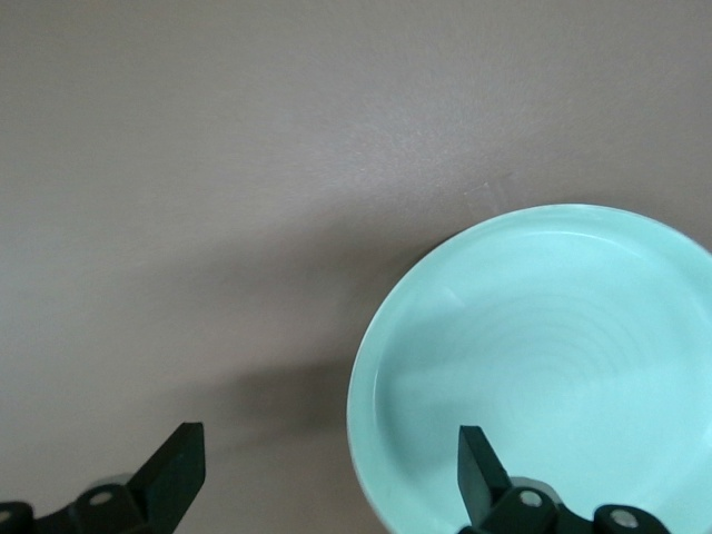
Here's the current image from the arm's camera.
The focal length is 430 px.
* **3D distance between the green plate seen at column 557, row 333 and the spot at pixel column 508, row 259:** 41 mm
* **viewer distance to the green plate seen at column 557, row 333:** 196 mm
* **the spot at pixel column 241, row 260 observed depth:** 196 mm
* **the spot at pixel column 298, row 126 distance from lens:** 187 mm
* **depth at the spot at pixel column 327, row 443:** 208 mm
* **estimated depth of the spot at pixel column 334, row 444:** 208 mm
